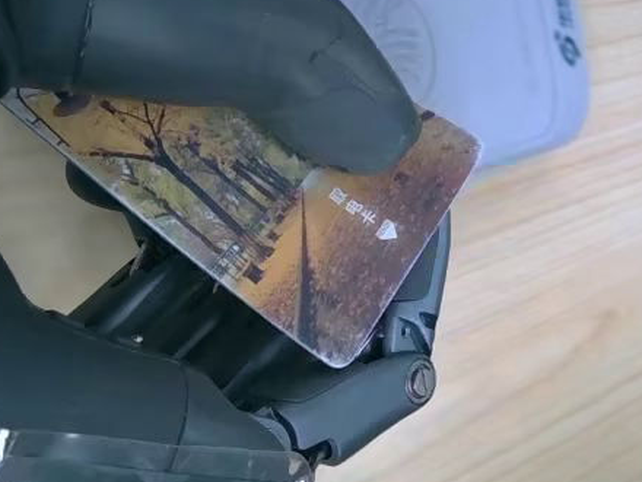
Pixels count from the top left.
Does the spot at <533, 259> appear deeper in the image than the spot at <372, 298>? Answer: yes
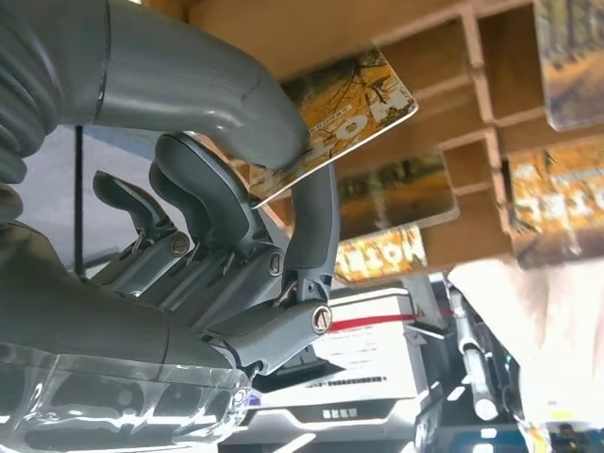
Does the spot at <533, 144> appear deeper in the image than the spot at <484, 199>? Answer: no
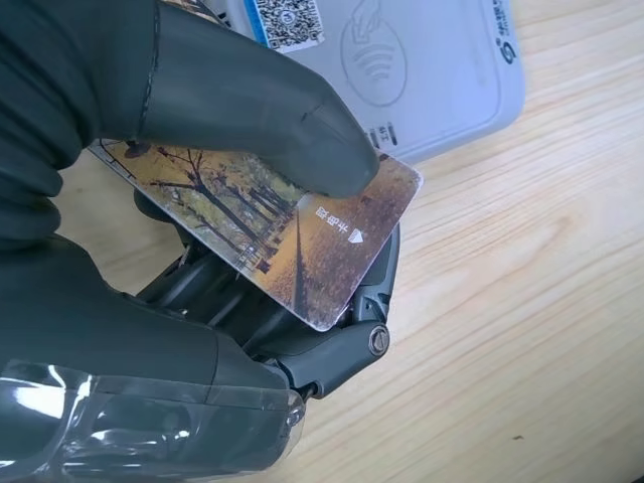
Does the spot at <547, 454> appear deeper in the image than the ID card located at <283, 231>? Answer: yes
